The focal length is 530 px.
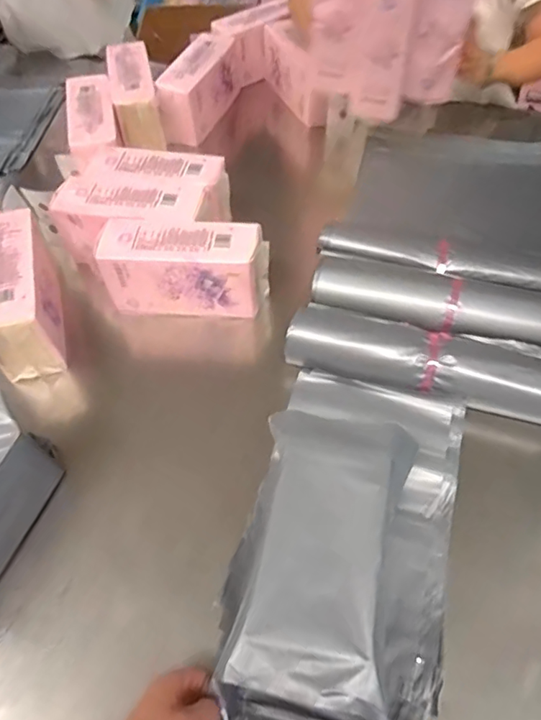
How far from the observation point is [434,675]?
1.882 feet

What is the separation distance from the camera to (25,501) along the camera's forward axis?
0.654 m

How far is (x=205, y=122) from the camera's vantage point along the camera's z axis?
1.187 metres

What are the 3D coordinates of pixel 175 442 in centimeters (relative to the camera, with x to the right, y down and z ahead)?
(-13.7, 11.9, 76.5)

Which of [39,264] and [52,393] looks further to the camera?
[52,393]

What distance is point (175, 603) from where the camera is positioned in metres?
0.649

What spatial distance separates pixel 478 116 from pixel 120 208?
0.876 metres

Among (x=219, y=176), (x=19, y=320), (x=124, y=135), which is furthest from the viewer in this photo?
(x=124, y=135)

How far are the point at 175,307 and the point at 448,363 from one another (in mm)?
440

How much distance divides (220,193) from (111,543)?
1.937ft

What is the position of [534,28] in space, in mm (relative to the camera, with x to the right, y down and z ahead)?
(521, -656, 1025)

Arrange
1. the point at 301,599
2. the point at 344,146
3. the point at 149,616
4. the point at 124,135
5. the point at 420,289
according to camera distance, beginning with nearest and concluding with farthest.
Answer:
1. the point at 301,599
2. the point at 149,616
3. the point at 420,289
4. the point at 124,135
5. the point at 344,146

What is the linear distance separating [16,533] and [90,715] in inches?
8.82

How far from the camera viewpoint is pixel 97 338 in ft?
3.301

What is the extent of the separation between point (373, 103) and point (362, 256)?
363 millimetres

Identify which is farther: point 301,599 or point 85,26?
point 85,26

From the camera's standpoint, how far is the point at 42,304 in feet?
2.534

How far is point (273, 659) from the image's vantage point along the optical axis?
1.716 ft

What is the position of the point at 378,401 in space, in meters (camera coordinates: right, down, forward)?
(0.156, 0.059, 0.760)

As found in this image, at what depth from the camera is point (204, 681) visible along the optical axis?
1.782ft

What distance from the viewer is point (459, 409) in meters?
0.747

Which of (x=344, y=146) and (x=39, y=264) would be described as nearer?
(x=39, y=264)

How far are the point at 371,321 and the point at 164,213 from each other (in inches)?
14.83
